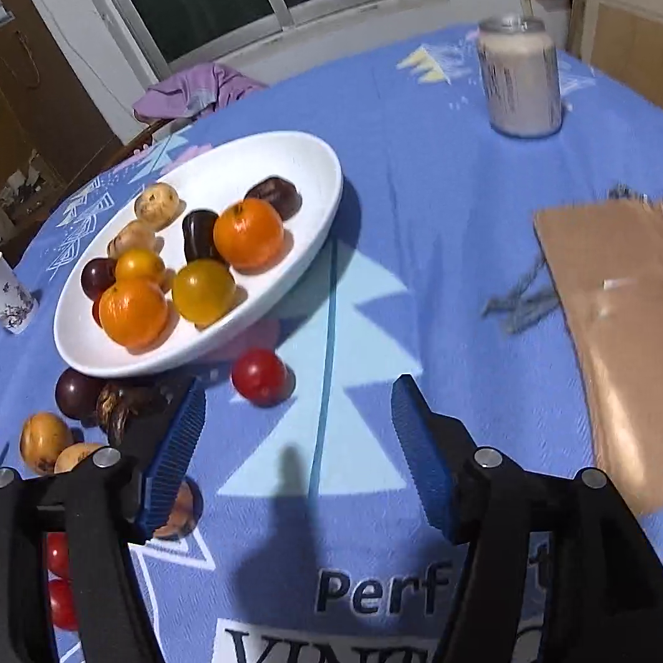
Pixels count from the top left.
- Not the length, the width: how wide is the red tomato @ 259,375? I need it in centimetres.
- 3 cm.
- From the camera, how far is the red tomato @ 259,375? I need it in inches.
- 7 in.
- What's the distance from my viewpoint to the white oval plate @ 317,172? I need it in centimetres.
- 28 cm.
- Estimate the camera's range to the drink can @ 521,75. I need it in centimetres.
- 21 cm.
